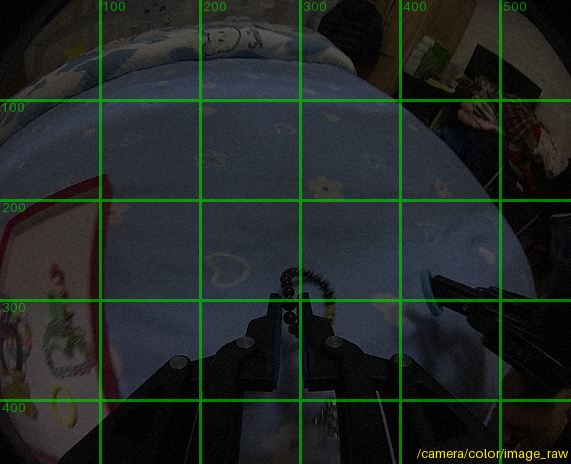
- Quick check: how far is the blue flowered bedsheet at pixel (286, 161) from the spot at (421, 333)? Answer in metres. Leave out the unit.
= 0.239
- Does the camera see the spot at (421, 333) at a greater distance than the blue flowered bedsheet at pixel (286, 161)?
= no
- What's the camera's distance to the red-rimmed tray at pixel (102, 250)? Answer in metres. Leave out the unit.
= 0.143
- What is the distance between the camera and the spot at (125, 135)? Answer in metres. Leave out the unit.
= 0.237
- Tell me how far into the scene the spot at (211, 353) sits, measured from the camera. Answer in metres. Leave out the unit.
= 0.126
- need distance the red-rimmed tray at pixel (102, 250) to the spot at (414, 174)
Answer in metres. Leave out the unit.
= 0.430
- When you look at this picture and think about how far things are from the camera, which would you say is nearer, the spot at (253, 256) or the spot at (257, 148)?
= spot at (253, 256)
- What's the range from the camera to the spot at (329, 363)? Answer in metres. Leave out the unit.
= 0.070
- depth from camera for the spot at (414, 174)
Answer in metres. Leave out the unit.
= 0.312
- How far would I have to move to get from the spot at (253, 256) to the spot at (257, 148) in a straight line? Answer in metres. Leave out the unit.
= 0.159
